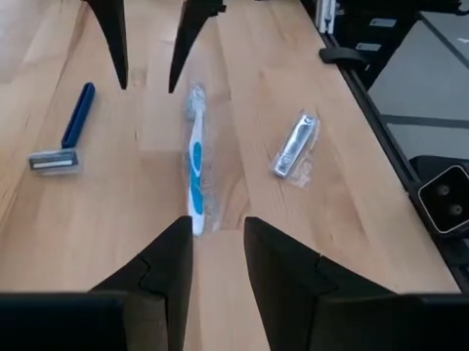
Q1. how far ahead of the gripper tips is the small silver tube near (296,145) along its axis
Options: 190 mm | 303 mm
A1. 190 mm

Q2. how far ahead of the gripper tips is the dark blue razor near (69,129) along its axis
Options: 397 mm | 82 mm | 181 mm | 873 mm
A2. 181 mm

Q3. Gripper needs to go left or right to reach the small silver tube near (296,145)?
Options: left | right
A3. right

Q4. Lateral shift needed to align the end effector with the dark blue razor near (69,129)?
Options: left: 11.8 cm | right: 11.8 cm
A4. left: 11.8 cm

